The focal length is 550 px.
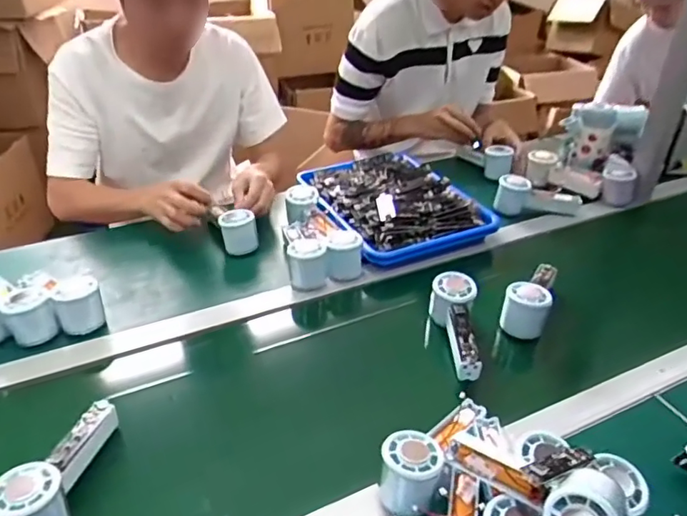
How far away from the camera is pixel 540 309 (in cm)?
70.5

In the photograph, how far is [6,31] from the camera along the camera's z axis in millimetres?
2135

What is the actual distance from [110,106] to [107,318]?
1.485ft

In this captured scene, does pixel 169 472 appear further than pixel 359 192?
Yes

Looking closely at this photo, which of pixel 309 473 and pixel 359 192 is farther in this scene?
pixel 309 473

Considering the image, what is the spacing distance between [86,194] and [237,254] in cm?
31.5

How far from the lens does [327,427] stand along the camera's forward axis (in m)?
1.476

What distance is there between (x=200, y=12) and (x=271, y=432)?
1.083m

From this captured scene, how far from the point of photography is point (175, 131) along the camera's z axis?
110.7 cm

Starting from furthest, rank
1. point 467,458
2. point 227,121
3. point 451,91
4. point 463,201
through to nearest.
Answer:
point 451,91 > point 227,121 > point 463,201 > point 467,458

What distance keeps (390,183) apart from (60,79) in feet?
2.102

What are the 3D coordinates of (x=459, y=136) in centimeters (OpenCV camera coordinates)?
(24.8, -25.9, 117.2)

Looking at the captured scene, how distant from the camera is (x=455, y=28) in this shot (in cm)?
131.3

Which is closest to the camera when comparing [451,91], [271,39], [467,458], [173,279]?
[467,458]

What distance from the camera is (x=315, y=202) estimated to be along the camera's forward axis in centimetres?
94.1

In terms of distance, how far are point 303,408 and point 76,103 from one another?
0.925 metres

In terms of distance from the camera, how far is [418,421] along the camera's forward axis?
132.2cm

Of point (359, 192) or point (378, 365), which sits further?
point (378, 365)

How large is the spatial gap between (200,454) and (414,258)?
1020 mm

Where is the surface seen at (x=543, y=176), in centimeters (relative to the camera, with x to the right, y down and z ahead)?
(40.2, -16.3, 110.5)

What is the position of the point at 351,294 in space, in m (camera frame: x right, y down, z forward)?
(0.013, 0.059, 0.885)

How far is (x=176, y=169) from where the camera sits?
114.6cm

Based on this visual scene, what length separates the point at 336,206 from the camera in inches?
37.80
